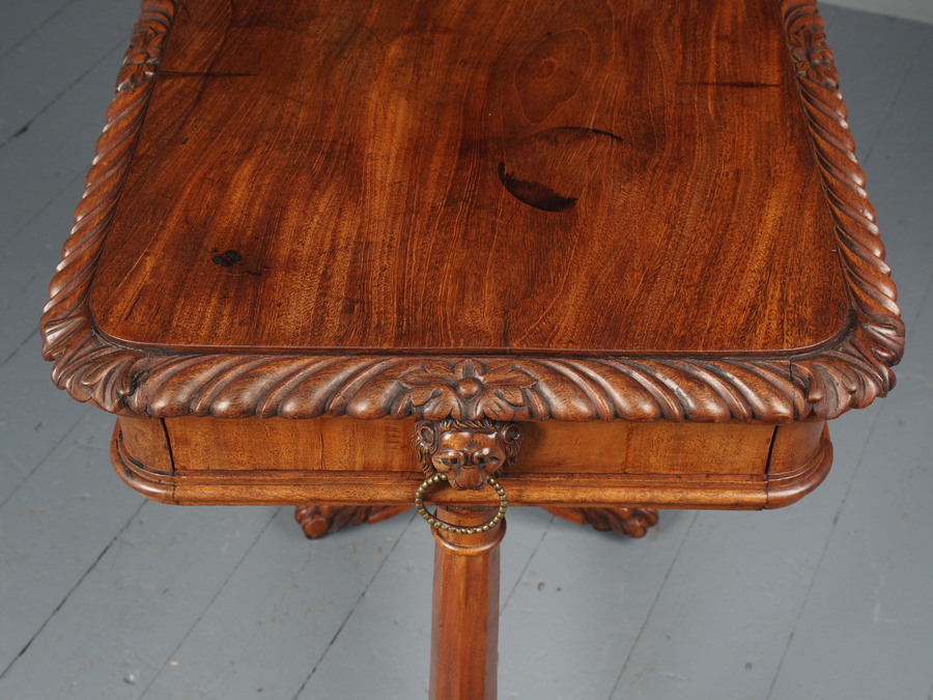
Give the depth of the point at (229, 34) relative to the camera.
The camera is 1.46 m from the point at (229, 34).
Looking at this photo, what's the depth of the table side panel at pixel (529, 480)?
The table side panel at pixel (529, 480) sits about 1.27 m away.
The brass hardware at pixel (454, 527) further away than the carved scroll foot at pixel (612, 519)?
no
